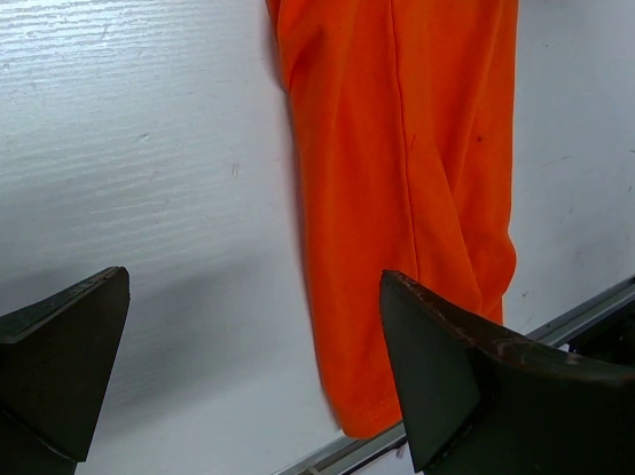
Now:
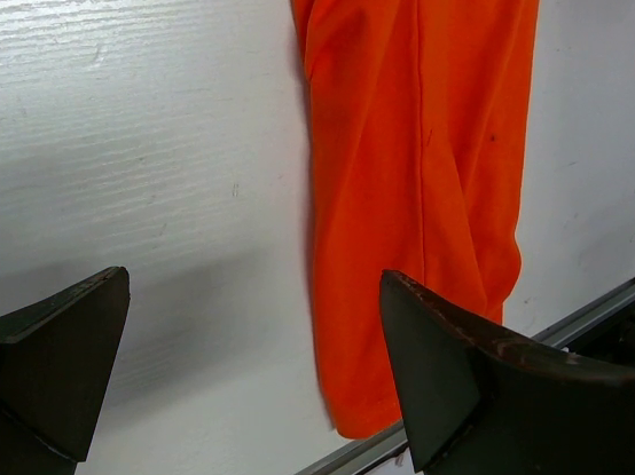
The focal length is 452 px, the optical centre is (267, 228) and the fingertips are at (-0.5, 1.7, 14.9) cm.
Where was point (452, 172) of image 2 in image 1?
[439, 173]
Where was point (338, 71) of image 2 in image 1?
[317, 78]
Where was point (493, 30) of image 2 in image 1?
[473, 35]
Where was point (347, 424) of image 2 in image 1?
[351, 424]
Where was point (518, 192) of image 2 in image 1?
[509, 191]
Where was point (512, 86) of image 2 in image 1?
[496, 89]
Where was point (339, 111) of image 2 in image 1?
[321, 118]
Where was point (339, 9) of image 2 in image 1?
[310, 16]
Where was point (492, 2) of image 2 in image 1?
[470, 8]
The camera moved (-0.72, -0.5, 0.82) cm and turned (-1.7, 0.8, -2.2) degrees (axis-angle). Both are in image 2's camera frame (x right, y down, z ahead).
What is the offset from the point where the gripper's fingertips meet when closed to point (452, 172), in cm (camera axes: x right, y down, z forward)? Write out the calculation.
Match in image 1: (439, 173)
Lens distortion: small
Without the rotation = (439, 173) rotated by (1.7, -0.8, 2.2) degrees = (435, 166)
Shift in x = 435 - 452 = -17 px
Pixels from centre = 435 - 267 = 168 px
Depth = (focal length × move right - pixels from centre × move ahead) / shift = (452 × (-0.72) - 168 × 0.82) / (-17) = (-325.44 - 137.76) / (-17) = -463.2 / (-17) = 27.2 cm
Right of the camera = (x - centre x) × depth / focal length = (452 - 267) × 27.2 / 452 = 11.1 cm
Down from the camera = (y - centre y) × depth / focal length = (172 - 228) × 27.2 / 452 = -3.4 cm
From the fingertips = (right, down, depth) - fingertips = (11.1, -3.4, 27.2) - (-0.5, 1.7, 14.9) = (11.6, -5.1, 12.3) cm
Is that point where the fingertips would close? no
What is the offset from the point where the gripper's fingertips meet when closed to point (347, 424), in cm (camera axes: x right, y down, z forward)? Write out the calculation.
Match in image 1: (351, 424)
Lens distortion: small
Without the rotation = (351, 424) rotated by (1.7, -0.8, 2.2) degrees = (336, 411)
Shift in y = 411 - 424 = -13 px
Pixels from centre = 411 - 228 = 183 px
Depth = (focal length × move down - pixels from centre × move ahead) / shift = (452 × (-0.5) - 183 × 0.82) / (-13) = (-226 - 150.06) / (-13) = -376.06 / (-13) = 28.9 cm
Right of the camera ≈ 5.1 cm
Down from the camera ≈ 12.7 cm
From the fingertips = (right, down, depth) - fingertips = (5.1, 12.7, 28.9) - (-0.5, 1.7, 14.9) = (5.6, 11.0, 14.0) cm
Is that point where the fingertips would close? no
